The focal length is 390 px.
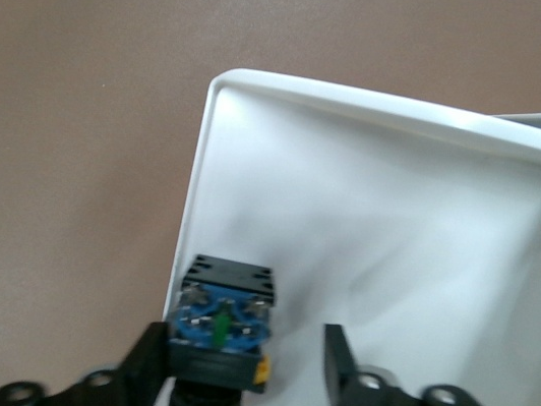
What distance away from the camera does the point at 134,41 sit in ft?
0.927

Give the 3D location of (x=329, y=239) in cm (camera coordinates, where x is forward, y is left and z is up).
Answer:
(17.6, -2.7, -1.6)

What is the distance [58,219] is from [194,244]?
7.74 inches

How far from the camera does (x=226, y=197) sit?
166 millimetres

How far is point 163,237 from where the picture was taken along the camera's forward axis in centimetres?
31.7

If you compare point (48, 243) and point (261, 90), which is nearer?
point (261, 90)

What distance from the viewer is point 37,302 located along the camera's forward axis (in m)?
0.327

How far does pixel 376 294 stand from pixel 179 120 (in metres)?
0.194

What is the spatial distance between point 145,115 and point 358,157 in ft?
0.625

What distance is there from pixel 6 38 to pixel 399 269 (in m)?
0.306

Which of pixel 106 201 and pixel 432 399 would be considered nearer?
pixel 432 399

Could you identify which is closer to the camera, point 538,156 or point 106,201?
point 538,156

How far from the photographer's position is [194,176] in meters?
0.158

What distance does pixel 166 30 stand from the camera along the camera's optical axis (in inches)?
11.08

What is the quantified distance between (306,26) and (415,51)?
83 millimetres

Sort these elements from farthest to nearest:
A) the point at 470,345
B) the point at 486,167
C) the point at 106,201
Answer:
the point at 106,201 > the point at 470,345 > the point at 486,167

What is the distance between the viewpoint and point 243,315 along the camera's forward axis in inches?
5.64

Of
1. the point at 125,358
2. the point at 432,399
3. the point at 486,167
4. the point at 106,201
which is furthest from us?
the point at 106,201

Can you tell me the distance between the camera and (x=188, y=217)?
0.164m

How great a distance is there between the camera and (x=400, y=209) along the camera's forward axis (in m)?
0.170

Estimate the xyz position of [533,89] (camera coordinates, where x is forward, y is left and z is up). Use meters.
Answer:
(0.295, -0.201, 0.087)

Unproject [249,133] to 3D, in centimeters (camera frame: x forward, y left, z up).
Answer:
(15.7, 0.8, 2.8)

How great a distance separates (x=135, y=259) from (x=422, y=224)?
0.234m
